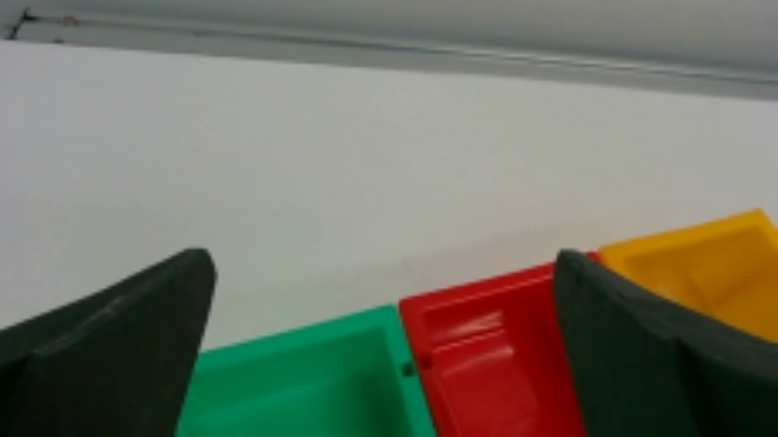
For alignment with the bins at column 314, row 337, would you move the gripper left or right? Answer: left
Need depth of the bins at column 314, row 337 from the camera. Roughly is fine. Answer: 28 cm
